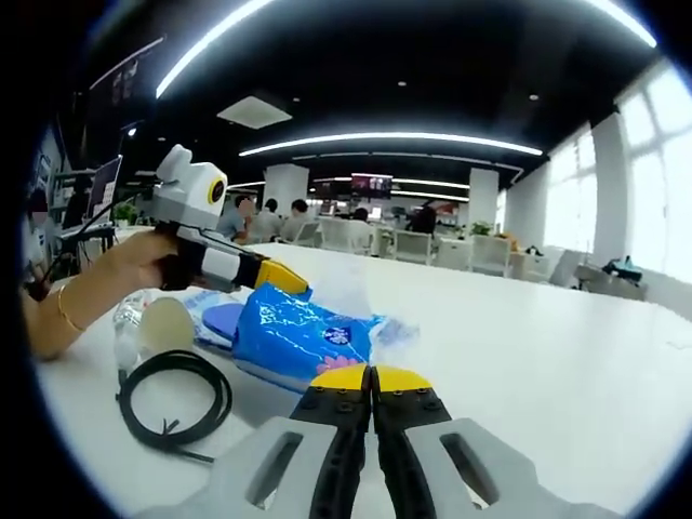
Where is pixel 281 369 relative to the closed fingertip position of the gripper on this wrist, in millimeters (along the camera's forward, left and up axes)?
(2, 68, -14)

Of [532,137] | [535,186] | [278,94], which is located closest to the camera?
[278,94]

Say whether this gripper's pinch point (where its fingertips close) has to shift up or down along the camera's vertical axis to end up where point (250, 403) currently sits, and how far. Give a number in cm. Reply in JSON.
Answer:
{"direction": "down", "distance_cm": 7.1}

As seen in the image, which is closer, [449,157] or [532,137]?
[532,137]

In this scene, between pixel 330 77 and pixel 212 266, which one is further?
pixel 330 77

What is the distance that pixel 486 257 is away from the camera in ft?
8.38

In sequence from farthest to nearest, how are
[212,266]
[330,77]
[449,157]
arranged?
[449,157], [330,77], [212,266]

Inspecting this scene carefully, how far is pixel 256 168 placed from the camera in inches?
188.34

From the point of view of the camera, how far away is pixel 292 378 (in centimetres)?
12.9

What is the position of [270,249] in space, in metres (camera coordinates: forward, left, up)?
(0.967, 0.440, 0.062)

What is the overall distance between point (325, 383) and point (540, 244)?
460.3 centimetres

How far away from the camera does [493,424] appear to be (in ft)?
0.49

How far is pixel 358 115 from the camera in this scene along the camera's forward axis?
3287mm

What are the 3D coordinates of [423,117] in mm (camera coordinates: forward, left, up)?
(3117, -890, 2370)

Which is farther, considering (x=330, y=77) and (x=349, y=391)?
(x=330, y=77)

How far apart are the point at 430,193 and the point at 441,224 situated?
800 millimetres

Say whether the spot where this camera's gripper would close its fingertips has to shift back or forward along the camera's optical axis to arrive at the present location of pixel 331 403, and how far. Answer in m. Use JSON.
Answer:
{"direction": "back", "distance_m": 0.055}

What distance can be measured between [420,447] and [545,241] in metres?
4.47

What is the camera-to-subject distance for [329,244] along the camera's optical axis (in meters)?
2.87

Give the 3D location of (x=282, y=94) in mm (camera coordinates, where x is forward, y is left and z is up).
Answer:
(2526, 1261, 2476)

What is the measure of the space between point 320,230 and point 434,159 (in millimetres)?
3726

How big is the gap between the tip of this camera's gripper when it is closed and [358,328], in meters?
0.03

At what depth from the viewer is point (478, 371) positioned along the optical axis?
239mm

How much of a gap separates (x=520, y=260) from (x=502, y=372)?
113.44 inches

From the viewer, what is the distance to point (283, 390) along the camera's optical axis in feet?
0.61

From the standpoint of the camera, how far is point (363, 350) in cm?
13.8

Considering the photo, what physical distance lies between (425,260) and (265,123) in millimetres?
3625
